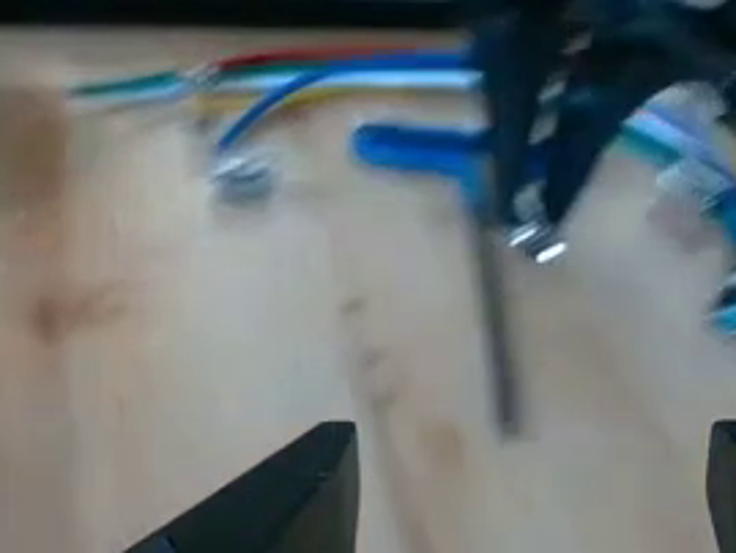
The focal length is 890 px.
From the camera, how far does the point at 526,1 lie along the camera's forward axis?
0.288m

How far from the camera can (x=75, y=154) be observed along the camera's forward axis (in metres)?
0.370

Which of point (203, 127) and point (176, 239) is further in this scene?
point (203, 127)

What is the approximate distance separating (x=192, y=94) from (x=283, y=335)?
0.161m

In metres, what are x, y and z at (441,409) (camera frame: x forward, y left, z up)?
(0.276, -0.024, -0.042)

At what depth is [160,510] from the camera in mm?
239

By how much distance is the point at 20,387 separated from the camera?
269 mm

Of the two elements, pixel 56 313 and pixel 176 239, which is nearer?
pixel 56 313

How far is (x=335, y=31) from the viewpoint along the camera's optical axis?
490 mm

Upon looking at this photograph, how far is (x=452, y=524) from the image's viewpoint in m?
0.242

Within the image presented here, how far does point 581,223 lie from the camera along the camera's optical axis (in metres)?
0.369

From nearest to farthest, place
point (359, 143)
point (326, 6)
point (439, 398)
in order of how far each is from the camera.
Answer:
point (439, 398) → point (359, 143) → point (326, 6)

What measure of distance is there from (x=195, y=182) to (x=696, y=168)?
222 millimetres

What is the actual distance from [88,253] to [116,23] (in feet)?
0.619

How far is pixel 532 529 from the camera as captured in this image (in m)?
0.242

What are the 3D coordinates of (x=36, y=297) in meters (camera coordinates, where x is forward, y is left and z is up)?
(0.301, 0.106, -0.007)

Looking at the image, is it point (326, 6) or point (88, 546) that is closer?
point (88, 546)

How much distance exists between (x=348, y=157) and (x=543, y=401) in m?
0.156

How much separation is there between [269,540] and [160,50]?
0.411m

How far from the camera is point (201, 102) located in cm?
40.8

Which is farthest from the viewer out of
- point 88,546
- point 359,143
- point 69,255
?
point 359,143

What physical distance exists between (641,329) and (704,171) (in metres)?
0.118

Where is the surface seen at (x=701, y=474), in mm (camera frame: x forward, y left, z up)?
(263, -103, -61)
